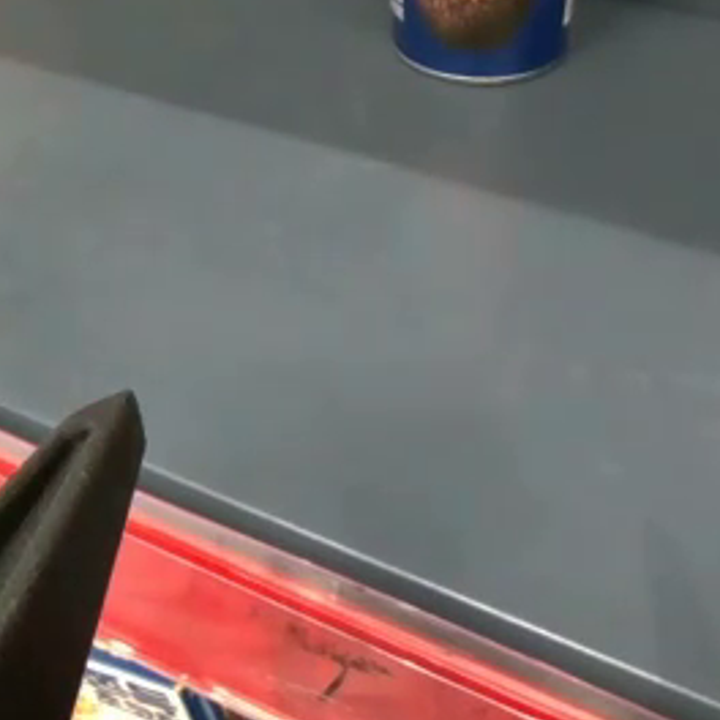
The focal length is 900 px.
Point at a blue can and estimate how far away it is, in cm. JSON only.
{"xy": [481, 12], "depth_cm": 27.6}
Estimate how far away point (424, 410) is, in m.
0.21
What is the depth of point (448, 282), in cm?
23.2
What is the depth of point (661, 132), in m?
0.27
